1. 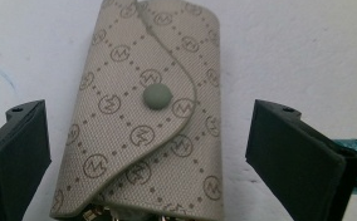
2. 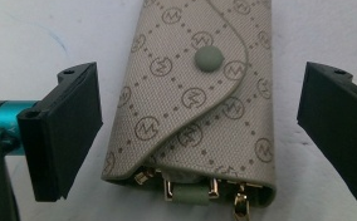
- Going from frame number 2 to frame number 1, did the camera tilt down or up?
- Up.
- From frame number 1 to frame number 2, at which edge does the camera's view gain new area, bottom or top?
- Bottom.
